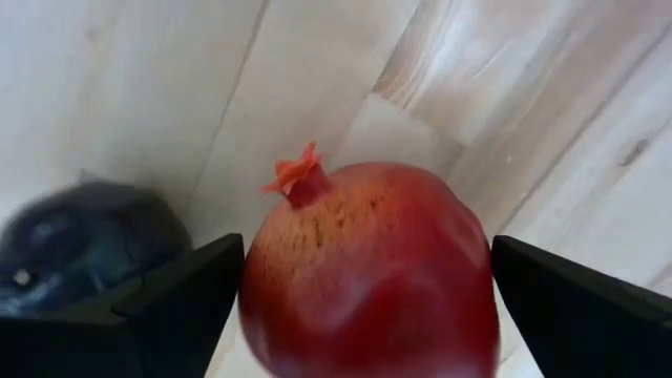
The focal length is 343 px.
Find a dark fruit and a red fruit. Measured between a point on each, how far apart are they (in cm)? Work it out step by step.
Dark fruit: pixel (85, 247), depth ≈ 10.1 cm
Red fruit: pixel (366, 279), depth ≈ 7.7 cm
Gap in the image plane ≈ 8.2 cm
Depth gap = 10.1 - 7.7 = 2.4 cm
Straight-line distance = sqrt(gap in the image plane^2 + depth gap^2) = sqrt(8.2^2 + 2.4^2) = 8.5 cm
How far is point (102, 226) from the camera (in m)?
0.104
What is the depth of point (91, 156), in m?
0.129
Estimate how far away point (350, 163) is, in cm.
13.1
